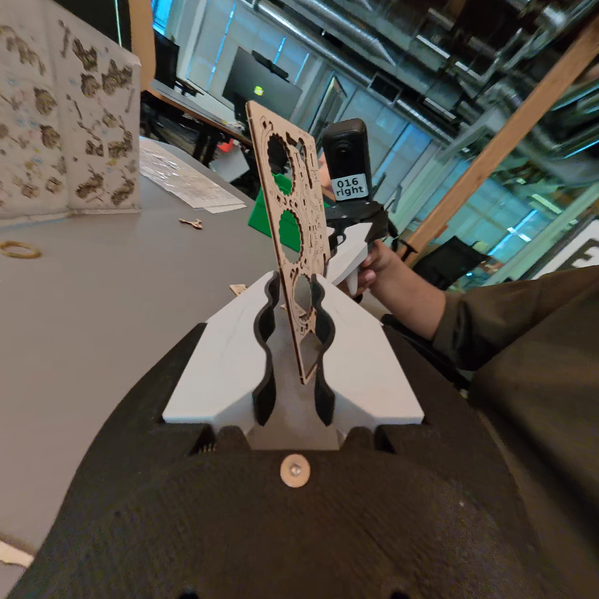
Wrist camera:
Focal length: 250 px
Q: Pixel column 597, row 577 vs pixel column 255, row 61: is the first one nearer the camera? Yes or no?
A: yes
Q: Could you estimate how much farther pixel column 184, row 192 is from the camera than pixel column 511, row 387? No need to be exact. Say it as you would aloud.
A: seven inches
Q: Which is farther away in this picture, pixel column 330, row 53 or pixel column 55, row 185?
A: pixel column 330, row 53
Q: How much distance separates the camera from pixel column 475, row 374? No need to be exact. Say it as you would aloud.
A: fourteen inches
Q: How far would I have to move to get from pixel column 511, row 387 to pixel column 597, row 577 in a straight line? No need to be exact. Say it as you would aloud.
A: six inches
